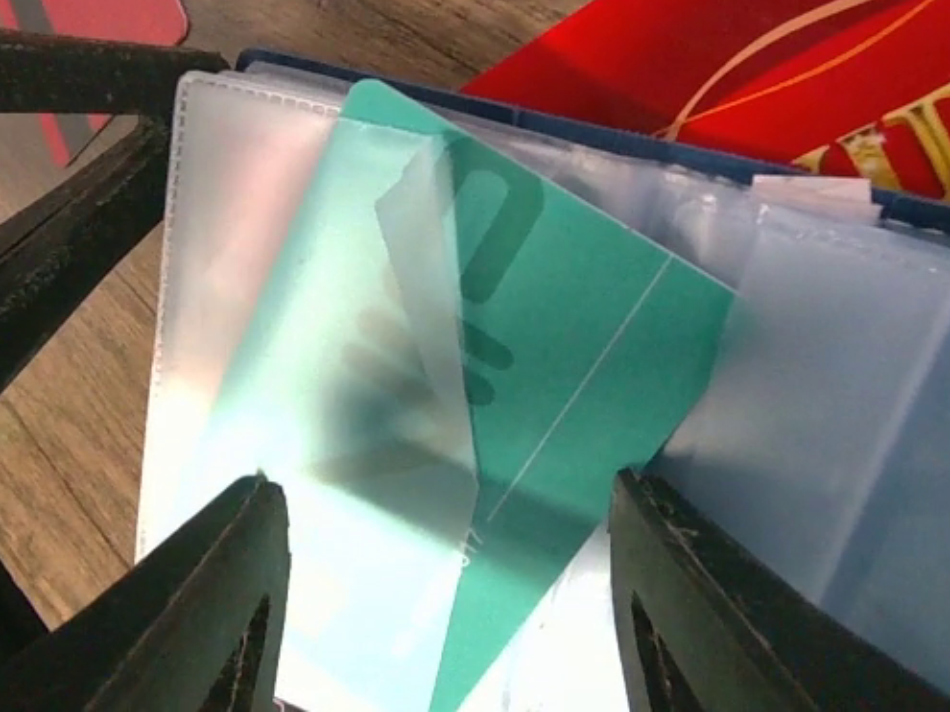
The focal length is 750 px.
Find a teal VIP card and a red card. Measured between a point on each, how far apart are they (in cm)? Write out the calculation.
Teal VIP card: at (465, 346), depth ~ 9.3 cm
Red card: at (856, 22), depth ~ 8.0 cm
Difference across the image ~ 5.5 cm
Depth difference = 9.3 - 8.0 = 1.3 cm
Distance = sqrt(difference across the image**2 + depth difference**2) = sqrt(5.5**2 + 1.3**2) = 5.7 cm
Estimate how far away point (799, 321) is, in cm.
7.8
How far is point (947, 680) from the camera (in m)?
0.08
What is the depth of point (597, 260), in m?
0.09
